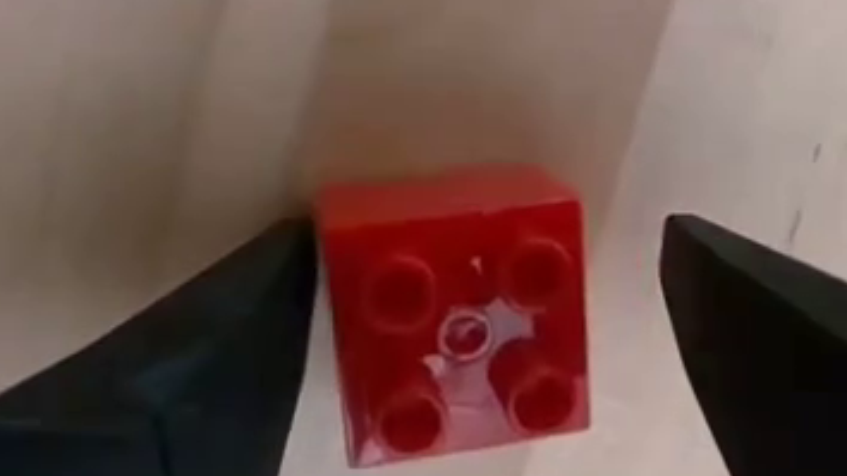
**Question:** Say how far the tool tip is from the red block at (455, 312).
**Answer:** I estimate 0.015 meters.

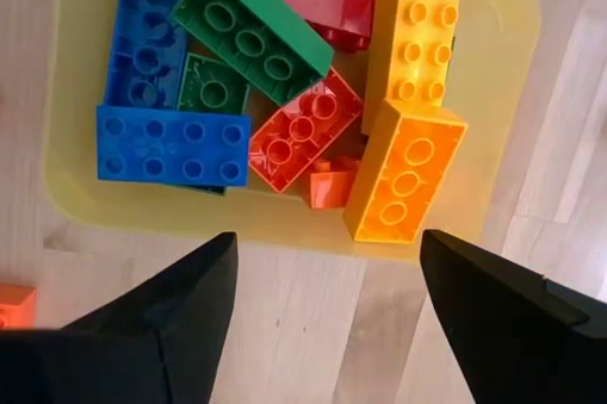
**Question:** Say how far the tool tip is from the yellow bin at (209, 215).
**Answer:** I estimate 0.126 meters.

